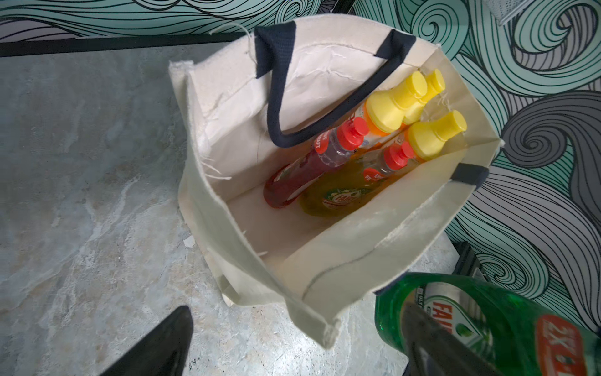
Input: Which of the green bottle seen at [451, 295] or the red cap seen at [351, 132] would a right-to-left scan of the image pass over second?
Output: The red cap
Input: Would it be wrong to deny that the red cap seen at [351, 132] is to the left of the green bottle seen at [451, 295], from the camera's perspective?
Output: Yes
